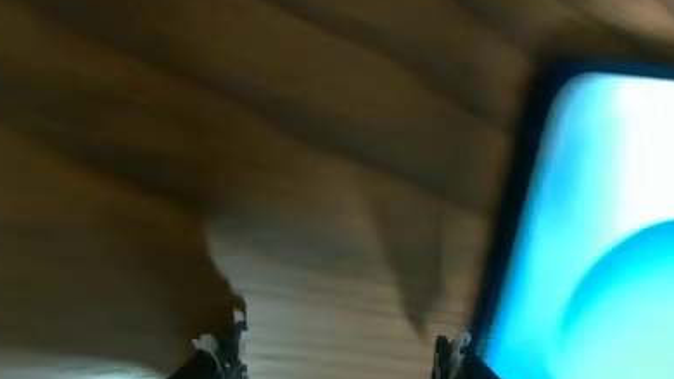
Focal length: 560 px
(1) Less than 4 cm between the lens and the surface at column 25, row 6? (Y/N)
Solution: N.
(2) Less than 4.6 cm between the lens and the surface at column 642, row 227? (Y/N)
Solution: N.
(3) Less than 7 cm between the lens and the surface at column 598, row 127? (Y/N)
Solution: N.
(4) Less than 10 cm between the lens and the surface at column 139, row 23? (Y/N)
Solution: Y.
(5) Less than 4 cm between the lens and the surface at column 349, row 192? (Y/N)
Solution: N.
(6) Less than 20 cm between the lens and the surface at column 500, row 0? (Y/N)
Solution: Y.
